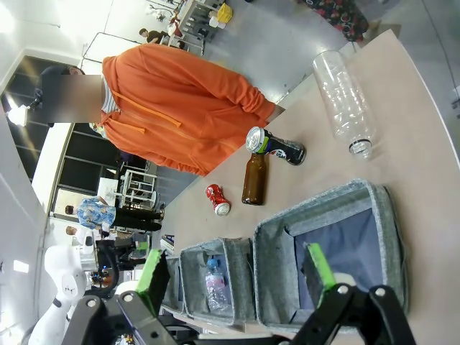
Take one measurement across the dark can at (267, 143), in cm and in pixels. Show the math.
Real size ≈ 14.1 cm
Edge pixels: (246, 137), (305, 156)
Size in the image = √((305 − 246)² + (156 − 137)²) = 62 px
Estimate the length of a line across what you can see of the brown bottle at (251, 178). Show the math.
Real size ≈ 5.5 cm
Edge pixels: (244, 178), (265, 180)
Size in the image = √((265 − 244)² + (180 − 178)²) = 21 px
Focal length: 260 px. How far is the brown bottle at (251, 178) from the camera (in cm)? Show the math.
Depth = focal length × real size ÷ size in the image = 260 × 5.5 ÷ 21 = 68.1 cm
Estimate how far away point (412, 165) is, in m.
0.34
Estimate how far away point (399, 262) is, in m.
0.29
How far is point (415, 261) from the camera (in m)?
0.30
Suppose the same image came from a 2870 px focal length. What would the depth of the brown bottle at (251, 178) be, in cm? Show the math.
Depth = focal length × real size ÷ size in the image = 2870 × 5.5 ÷ 21 = 751.7 cm
